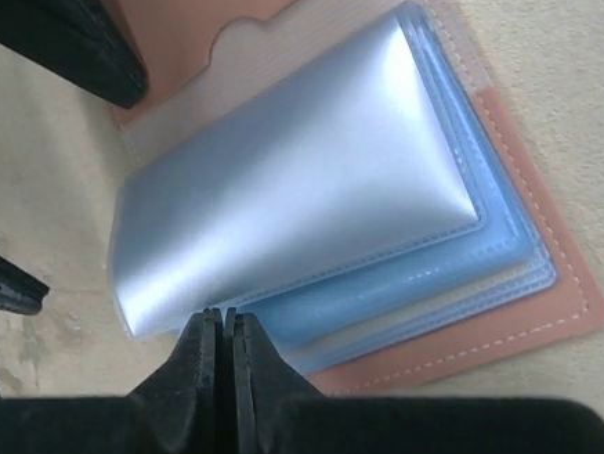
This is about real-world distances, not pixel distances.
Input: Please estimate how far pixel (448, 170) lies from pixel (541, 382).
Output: 59 mm.
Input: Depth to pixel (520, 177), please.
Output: 147 mm.
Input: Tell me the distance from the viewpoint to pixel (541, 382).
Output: 153 mm.
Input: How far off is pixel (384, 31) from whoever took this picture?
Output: 142 mm.
